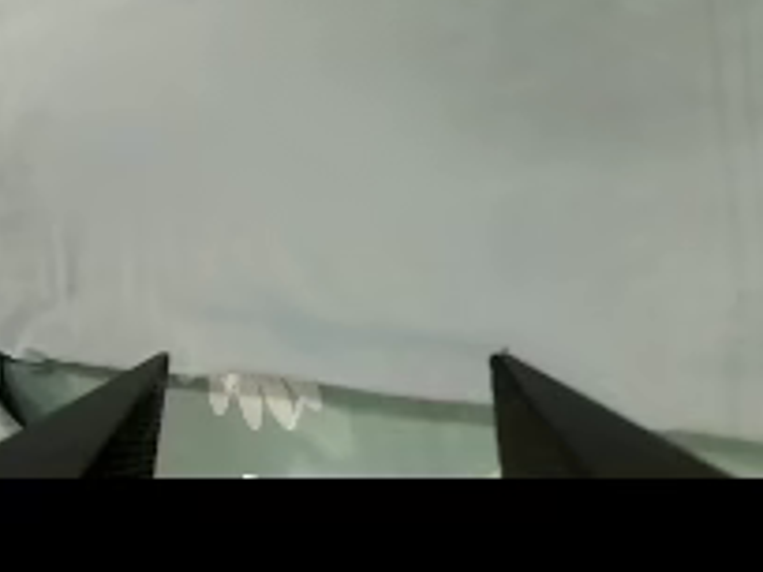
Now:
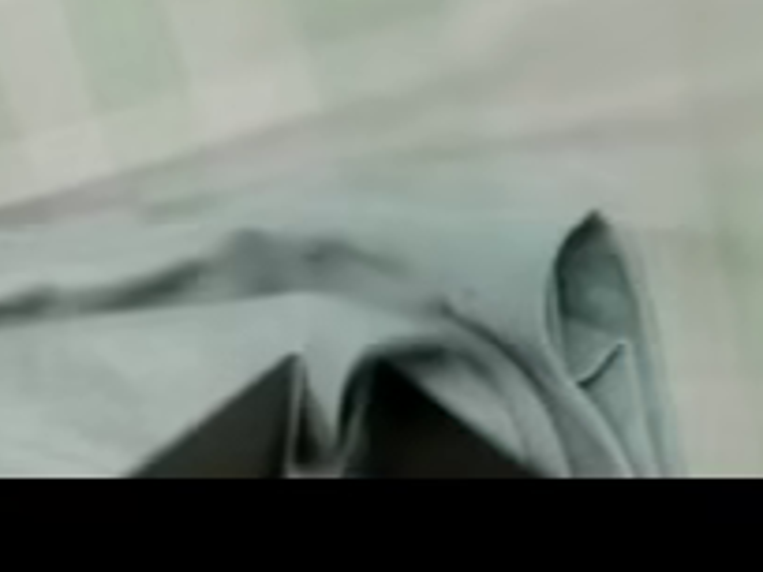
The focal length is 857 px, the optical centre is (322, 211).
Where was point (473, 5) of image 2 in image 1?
out of view
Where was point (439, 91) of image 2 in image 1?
out of view
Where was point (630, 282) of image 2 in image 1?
out of view
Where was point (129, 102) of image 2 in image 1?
out of view
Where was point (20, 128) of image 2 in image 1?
out of view
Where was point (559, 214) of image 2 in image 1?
out of view
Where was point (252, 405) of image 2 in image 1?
on the gripper
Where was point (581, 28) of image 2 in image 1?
out of view
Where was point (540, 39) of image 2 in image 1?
out of view
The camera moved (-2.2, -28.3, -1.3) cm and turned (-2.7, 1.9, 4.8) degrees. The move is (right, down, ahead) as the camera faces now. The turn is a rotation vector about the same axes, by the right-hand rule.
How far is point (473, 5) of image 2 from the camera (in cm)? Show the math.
In image 1: out of view, so can't triangulate
Depth ≈ 17.5 cm
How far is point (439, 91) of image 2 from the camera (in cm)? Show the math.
In image 1: out of view, so can't triangulate
Depth ≈ 18.6 cm
